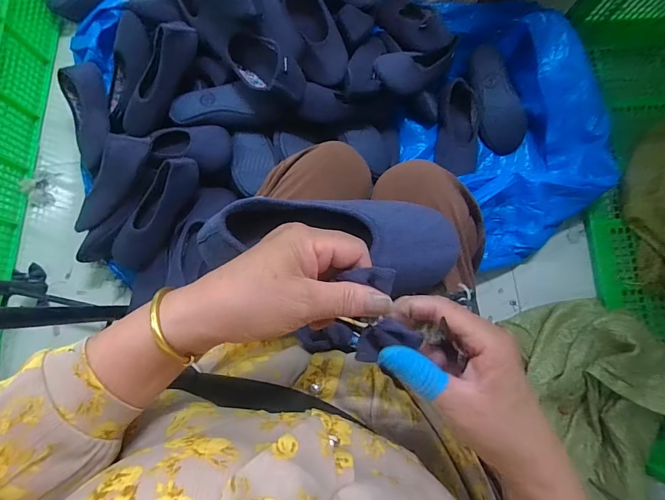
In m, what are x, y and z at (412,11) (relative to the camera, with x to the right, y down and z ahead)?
(0.198, -0.590, 0.887)

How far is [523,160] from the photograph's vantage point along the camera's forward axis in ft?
2.952

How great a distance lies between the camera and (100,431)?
0.227 m

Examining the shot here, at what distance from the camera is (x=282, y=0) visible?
2.392 ft

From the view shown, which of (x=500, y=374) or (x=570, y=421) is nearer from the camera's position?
(x=500, y=374)

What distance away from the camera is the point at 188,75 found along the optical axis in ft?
2.535

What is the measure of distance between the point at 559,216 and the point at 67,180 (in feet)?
4.047

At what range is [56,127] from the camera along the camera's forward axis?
3.165ft

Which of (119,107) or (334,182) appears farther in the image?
(119,107)

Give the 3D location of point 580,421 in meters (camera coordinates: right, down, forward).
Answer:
(0.538, 0.370, 0.814)

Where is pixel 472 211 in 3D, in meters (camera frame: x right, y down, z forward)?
(0.180, -0.050, 0.472)

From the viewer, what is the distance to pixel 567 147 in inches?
34.37

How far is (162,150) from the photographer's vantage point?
78.7cm

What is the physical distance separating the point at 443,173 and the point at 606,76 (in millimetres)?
828

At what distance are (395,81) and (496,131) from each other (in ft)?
0.968

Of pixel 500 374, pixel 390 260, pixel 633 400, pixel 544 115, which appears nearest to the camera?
pixel 500 374

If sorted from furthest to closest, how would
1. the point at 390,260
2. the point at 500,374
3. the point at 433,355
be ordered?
1. the point at 390,260
2. the point at 433,355
3. the point at 500,374

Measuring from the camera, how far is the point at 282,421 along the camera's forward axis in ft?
0.792

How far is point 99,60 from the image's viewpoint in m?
0.886

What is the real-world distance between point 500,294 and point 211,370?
0.730 meters

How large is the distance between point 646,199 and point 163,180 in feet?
3.506

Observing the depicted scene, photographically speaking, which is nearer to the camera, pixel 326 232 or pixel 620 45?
pixel 326 232

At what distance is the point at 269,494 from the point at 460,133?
88.3 centimetres
